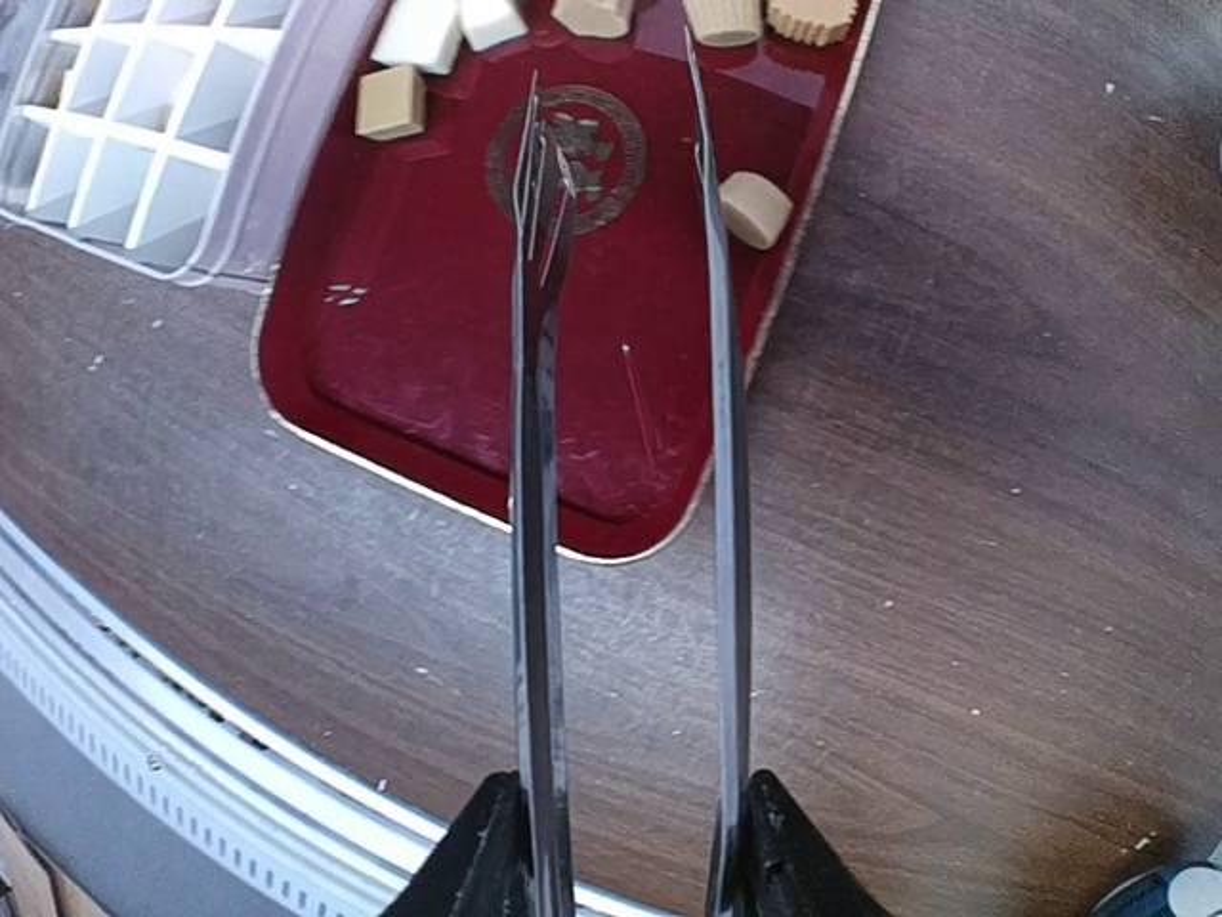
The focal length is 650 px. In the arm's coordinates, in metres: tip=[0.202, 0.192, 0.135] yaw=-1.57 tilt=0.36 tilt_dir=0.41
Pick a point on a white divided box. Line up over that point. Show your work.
White divided box: at (121, 134)
Going straight down, the gripper lands at: (683, 581)
Gap right in the image: about -0.202 m
Gap up in the image: about 0.173 m
Image right, in the arm's axes = (cos(yaw), sin(yaw)) = (cos(-1.57), sin(-1.57)) = (0.001, -1.000)
Image up, in the arm's axes = (-sin(yaw), cos(yaw)) = (1.000, 0.001)
Move = gap right * image right + gap up * image up = -0.202 * (0.001, -1.000) + 0.173 * (1.000, 0.001) = (0.173, 0.202) m
New position = tip + move = (0.202, 0.192) + (0.173, 0.202) = (0.375, 0.394) m
Distance to move = sqrt(0.173^2 + 0.202^2) = 0.266 m
Lined up before the move (within 0.02 m)? 0.266 >= 0.02, so no
